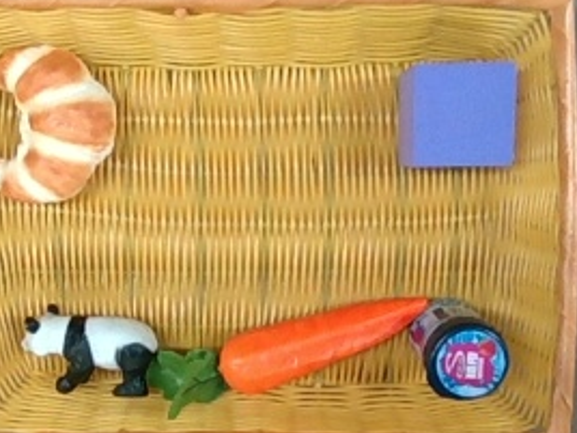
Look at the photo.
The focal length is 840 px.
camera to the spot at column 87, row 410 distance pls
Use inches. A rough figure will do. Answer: about 21 in
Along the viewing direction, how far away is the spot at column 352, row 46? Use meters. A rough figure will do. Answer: about 0.54 m
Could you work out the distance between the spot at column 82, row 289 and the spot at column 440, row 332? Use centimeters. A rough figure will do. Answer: about 24 cm
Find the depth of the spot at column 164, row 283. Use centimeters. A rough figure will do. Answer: about 57 cm
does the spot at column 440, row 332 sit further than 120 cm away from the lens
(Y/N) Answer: N
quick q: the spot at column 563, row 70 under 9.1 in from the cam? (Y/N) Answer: N
